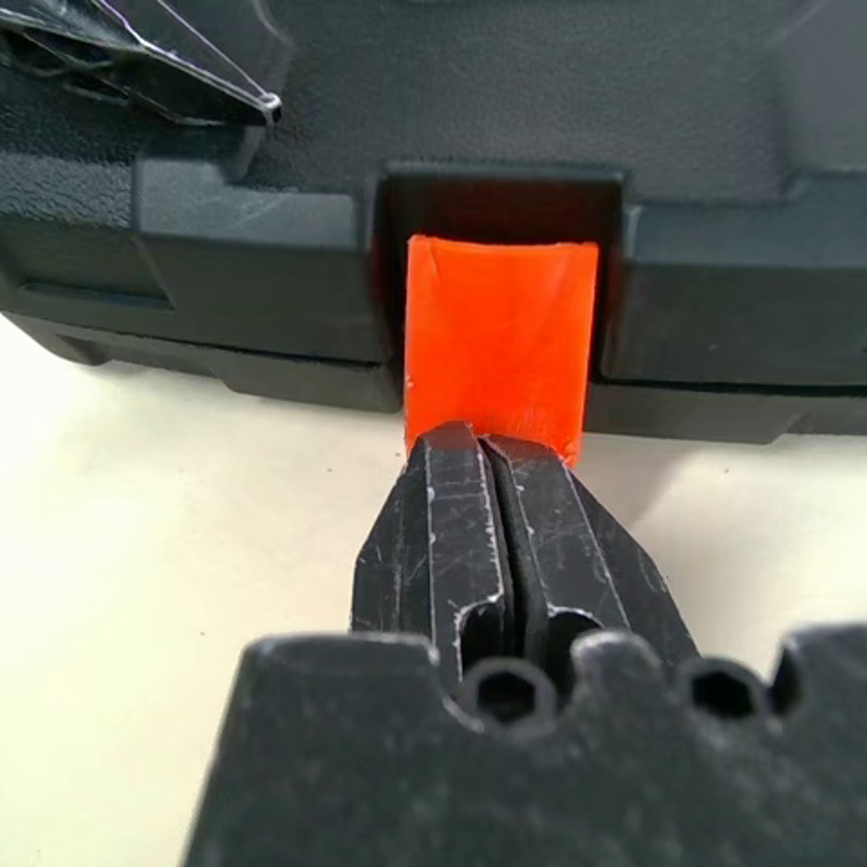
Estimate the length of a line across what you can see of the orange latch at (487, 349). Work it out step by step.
True span ≈ 2.9 cm
Edge pixels: (404, 346), (590, 354)
Span in pixels = sqrt((590 - 404)^2 + (354 - 346)^2) = 186 px
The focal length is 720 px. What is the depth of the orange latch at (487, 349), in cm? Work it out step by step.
Depth = focal length * true span / span in pixels = 720 * 2.9 / 186 = 11.2 cm
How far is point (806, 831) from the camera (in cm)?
3.9
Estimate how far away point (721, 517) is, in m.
0.138
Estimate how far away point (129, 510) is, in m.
0.149
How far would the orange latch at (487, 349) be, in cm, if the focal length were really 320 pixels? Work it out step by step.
Depth = focal length * true span / span in pixels = 320 * 2.9 / 186 = 5.0 cm
